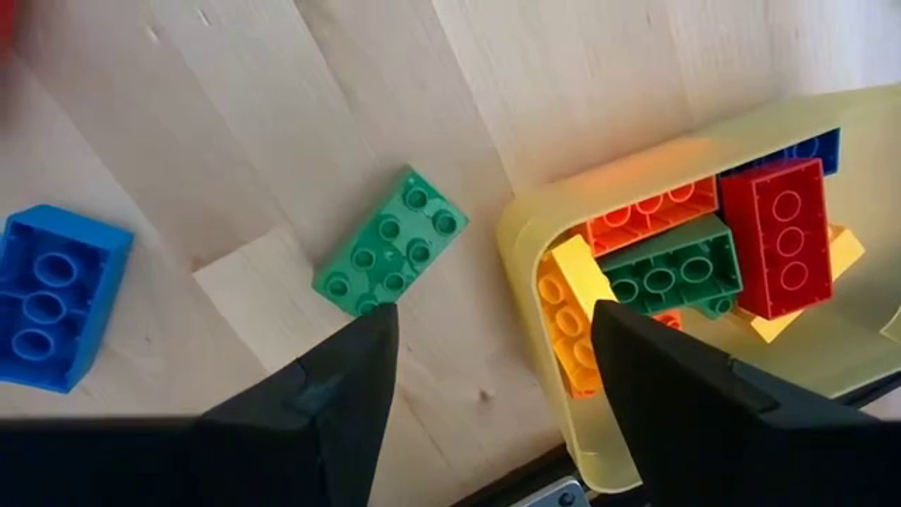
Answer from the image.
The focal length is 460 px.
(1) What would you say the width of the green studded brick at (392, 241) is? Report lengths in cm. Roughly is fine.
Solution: 3 centimeters
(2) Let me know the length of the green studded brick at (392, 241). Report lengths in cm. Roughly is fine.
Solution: 6 centimeters
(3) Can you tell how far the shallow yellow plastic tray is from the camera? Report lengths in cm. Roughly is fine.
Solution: 21 centimeters
